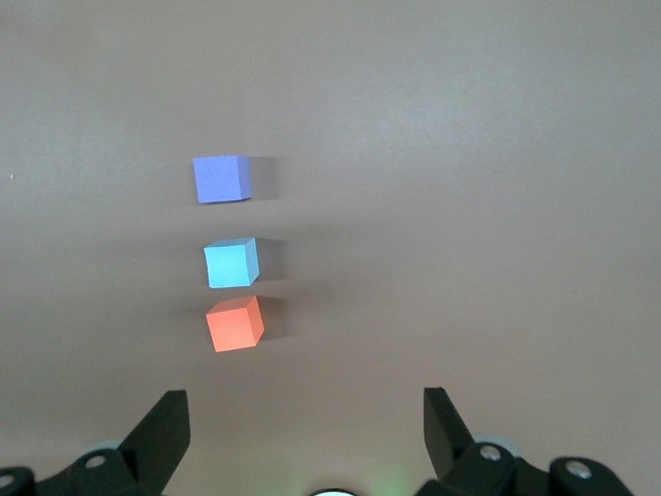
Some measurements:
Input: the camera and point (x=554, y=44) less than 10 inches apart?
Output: nope
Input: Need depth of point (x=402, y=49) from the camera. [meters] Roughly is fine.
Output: 0.55 meters
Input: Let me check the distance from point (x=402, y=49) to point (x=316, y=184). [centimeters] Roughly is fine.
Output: 22 centimeters
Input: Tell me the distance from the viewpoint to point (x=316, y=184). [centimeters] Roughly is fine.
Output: 59 centimeters
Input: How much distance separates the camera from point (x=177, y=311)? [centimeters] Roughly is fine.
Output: 64 centimeters
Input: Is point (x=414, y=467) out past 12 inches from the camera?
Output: yep
